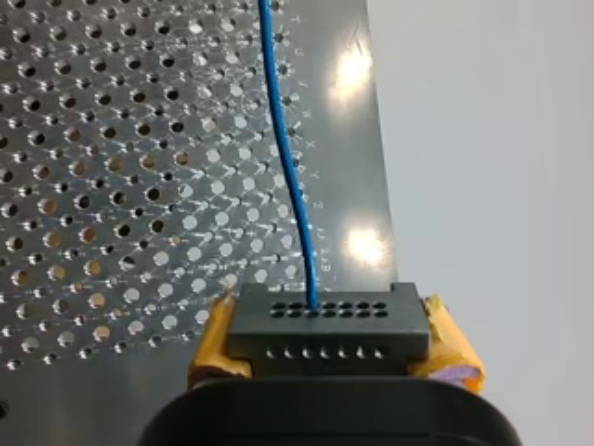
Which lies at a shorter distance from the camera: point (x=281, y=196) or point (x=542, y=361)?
point (x=281, y=196)
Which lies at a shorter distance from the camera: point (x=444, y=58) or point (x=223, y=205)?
point (x=223, y=205)
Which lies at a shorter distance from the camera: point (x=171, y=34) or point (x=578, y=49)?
point (x=171, y=34)
